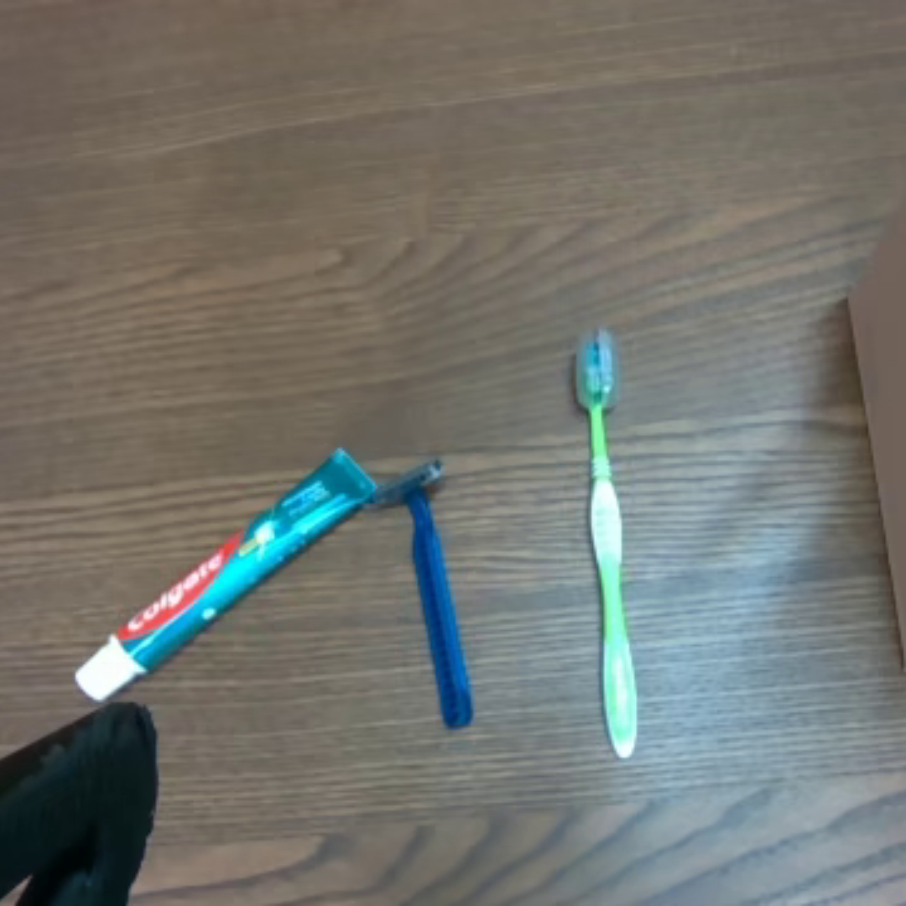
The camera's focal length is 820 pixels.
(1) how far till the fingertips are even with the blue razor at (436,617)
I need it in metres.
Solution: I'd say 0.219 m.
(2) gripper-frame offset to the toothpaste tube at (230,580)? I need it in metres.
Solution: It's 0.142 m left, 0.132 m down and 0.223 m forward in the gripper's frame.
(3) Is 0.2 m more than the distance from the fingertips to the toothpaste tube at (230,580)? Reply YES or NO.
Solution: NO
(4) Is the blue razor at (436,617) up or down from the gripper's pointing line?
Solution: To aim directly at the blue razor at (436,617), the end effector must shift, in its own frame, down.
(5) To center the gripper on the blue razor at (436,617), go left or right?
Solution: From what I can see, left.
